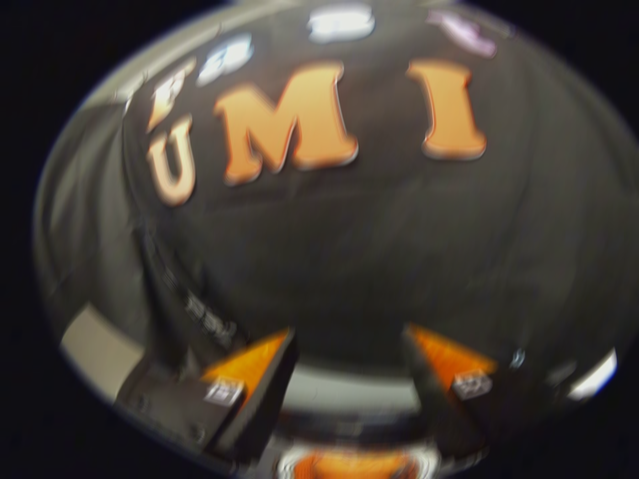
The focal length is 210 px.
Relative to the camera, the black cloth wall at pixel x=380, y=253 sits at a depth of 571 mm.
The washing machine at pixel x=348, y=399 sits 868 mm from the camera.
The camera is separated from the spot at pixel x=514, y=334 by 539 mm.
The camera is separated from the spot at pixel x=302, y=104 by 446 mm.
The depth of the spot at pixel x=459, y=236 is 493 mm.
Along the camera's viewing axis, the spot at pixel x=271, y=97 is 451 mm out.
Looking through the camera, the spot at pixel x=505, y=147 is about 352 mm away.
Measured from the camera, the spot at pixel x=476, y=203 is 444 mm away.
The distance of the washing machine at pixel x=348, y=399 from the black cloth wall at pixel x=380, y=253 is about 1032 mm.
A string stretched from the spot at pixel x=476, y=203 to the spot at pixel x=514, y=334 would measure 751 mm.
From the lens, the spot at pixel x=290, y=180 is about 543 mm away.
